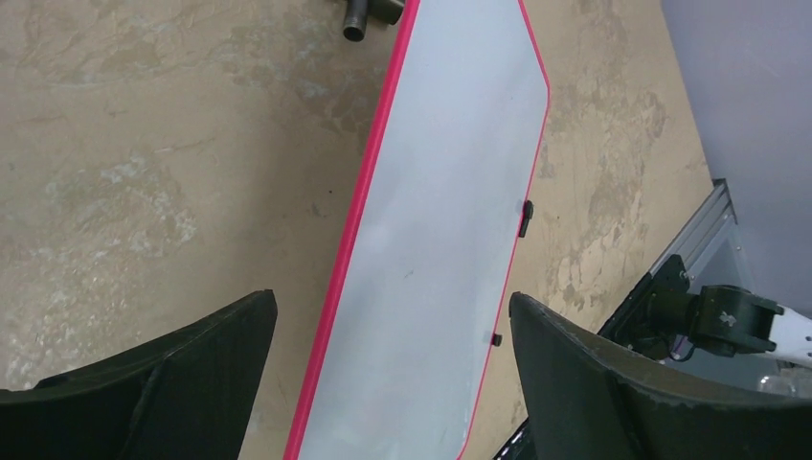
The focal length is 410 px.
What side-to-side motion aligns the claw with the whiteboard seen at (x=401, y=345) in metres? right: 0.001
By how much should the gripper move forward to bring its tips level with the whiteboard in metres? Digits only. 0.043
